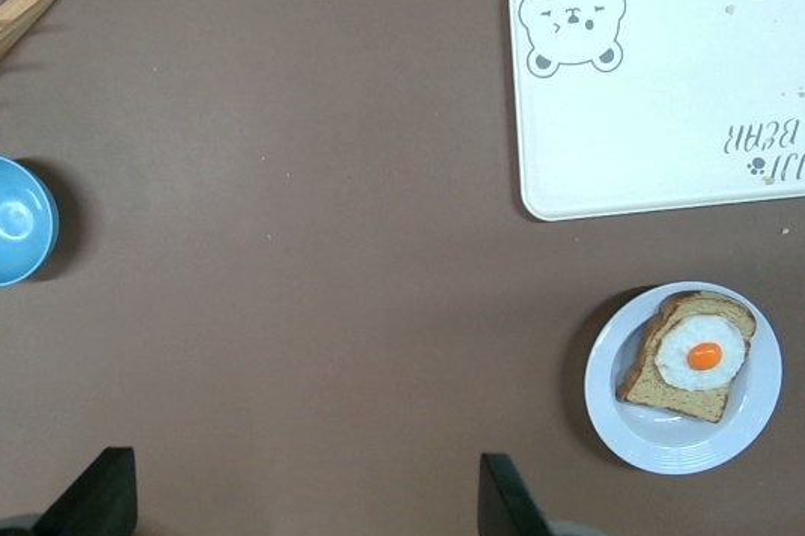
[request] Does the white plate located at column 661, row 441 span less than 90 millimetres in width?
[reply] No.
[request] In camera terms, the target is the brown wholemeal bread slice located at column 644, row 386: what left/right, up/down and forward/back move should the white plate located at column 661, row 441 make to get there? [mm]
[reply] left: 27; up: 67; back: 15
